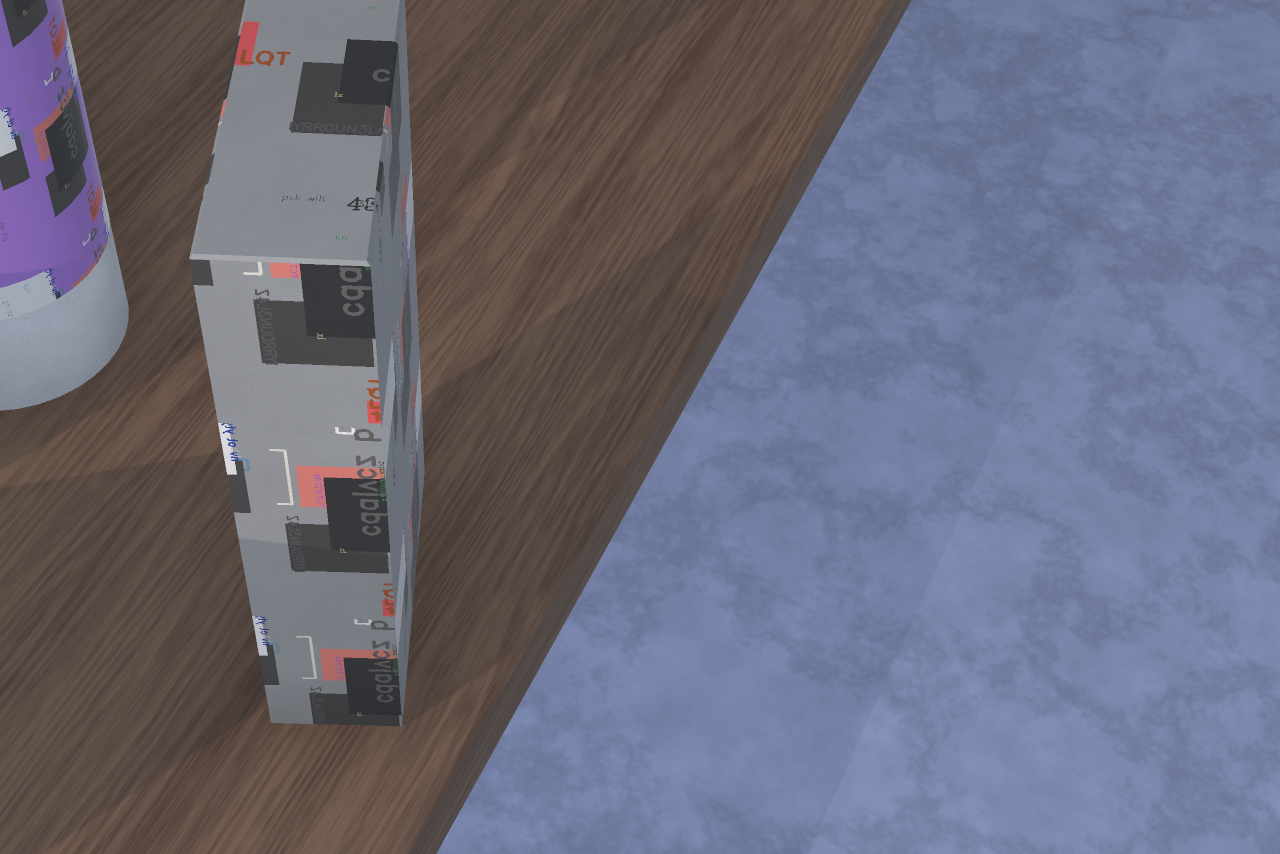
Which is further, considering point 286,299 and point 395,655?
point 395,655

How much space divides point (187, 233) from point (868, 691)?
1.103 m

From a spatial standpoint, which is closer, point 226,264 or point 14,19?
point 226,264

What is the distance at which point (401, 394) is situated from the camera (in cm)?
45.4

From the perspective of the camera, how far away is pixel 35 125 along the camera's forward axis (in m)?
0.497

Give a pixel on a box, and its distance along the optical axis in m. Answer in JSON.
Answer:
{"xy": [318, 349], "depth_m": 0.380}

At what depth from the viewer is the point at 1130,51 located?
2.252 metres

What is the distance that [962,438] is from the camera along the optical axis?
1817 millimetres

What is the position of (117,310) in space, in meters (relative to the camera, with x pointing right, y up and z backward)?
(-0.169, 0.038, -0.577)

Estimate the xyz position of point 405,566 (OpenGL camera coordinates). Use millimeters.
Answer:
(-64, -38, -490)

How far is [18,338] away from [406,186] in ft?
0.545

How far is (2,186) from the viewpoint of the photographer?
0.500 meters

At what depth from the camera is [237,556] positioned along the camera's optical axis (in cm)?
53.4

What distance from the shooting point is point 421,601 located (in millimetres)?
528

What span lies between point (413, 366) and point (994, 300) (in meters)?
1.528

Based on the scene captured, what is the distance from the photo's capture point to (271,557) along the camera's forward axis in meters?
0.438

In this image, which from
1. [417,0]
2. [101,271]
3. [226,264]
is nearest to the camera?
[226,264]

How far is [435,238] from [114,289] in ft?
0.372
